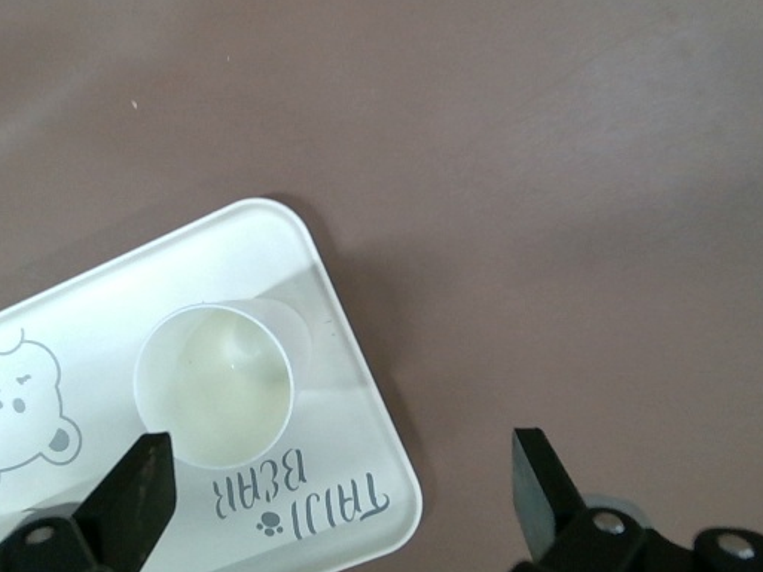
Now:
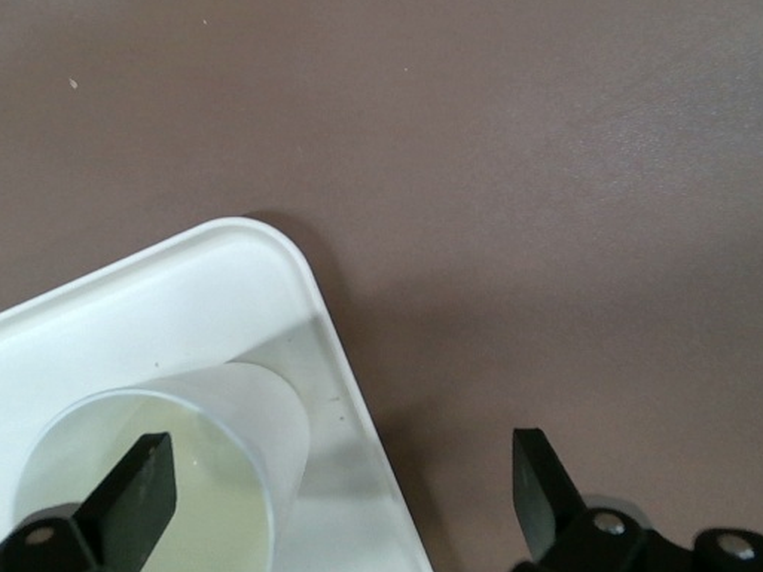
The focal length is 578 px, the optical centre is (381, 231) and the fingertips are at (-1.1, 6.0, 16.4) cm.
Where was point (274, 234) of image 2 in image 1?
[283, 208]
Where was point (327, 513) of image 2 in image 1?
[325, 399]
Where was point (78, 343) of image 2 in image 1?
[147, 290]
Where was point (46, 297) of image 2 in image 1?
[123, 258]
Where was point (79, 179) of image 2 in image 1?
[141, 173]
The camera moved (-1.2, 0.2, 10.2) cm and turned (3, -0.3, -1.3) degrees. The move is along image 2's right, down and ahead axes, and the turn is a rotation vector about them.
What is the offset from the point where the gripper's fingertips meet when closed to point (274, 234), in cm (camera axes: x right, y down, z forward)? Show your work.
In image 1: (283, 208)
Lens distortion: small
Corrected for the turn = (283, 208) rotated by (-3, 0.3, 1.3) degrees = (286, 236)
Parallax in x = 286 - 274 = 12 px
Pixels from centre = 286 - 381 = -95 px
Depth = (focal length · move right - pixels from centre · move ahead) / parallax = (578 · (-1.2) - (-95) · 10.2) / 12 = (-693.6 - (-969)) / 12 = 275.4 / 12 = 22.9 cm
Right of the camera = (x - centre x) · depth / focal length = (274 - 381) · 22.9 / 578 = -4.2 cm
Down from the camera = (y - centre y) · depth / focal length = (234 - 231) · 22.9 / 578 = 0.1 cm
From the fingertips = (right, down, depth) - fingertips = (-4.2, 0.1, 22.9) - (-1.1, 6.0, 16.4) = (-3.1, -5.9, 6.5) cm
Between the fingers? no
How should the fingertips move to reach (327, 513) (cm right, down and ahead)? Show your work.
In image 1: (325, 399)
Lens distortion: small
Corrected for the turn = (325, 399) rotated by (-3, 0.3, 1.3) degrees = (323, 431)
Parallax in y = 431 - 513 = -82 px
Pixels from centre = 431 - 231 = 200 px
Depth = (focal length · move down - pixels from centre · move ahead) / parallax = (578 · 0.2 - 200 · 10.2) / (-82) = (115.6 - 2040) / (-82) = -1924.4 / (-82) = 23.5 cm
Right of the camera = (x - centre x) · depth / focal length = (327 - 381) · 23.5 / 578 = -2.2 cm
Down from the camera = (y - centre y) · depth / focal length = (513 - 231) · 23.5 / 578 = 11.5 cm
From the fingertips = (right, down, depth) - fingertips = (-2.2, 11.5, 23.5) - (-1.1, 6.0, 16.4) = (-1.1, 5.5, 7.1) cm
Between the fingers? no
